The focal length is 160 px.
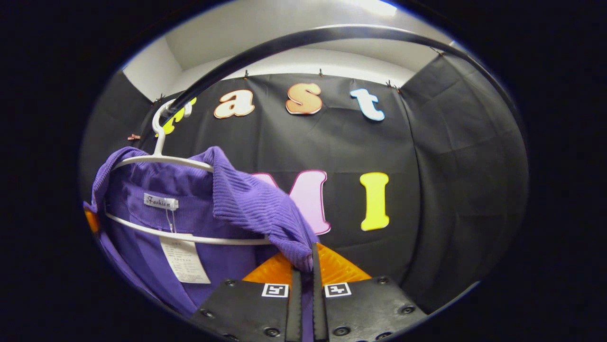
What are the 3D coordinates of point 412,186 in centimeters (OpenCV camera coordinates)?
(57.0, 7.2, 65.4)

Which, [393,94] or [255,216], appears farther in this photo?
[393,94]

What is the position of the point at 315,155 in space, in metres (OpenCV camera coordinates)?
(0.043, -0.094, 0.632)

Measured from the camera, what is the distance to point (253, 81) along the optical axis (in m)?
0.72

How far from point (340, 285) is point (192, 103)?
1.06 meters

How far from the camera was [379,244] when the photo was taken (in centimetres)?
57.3

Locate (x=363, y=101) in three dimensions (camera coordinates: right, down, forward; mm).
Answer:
(341, -485, 742)

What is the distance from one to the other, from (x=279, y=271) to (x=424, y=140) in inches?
37.88

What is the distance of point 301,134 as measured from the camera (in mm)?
650

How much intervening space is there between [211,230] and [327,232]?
517 millimetres

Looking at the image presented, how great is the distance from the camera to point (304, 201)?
0.58 metres

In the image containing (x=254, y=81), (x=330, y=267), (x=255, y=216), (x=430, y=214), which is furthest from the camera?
(x=254, y=81)

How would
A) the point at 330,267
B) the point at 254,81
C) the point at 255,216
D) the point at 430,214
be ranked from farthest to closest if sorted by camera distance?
the point at 254,81
the point at 430,214
the point at 255,216
the point at 330,267

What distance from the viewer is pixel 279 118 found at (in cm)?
66.0

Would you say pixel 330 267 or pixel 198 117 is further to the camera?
pixel 198 117

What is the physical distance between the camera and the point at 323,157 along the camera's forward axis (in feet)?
2.07

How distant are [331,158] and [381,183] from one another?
0.27 m

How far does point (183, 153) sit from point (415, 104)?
1.40m

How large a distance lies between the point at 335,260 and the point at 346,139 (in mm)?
652

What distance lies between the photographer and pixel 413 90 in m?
0.70

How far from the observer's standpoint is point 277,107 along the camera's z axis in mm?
679

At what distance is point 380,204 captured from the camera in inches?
24.10

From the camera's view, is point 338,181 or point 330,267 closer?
point 330,267
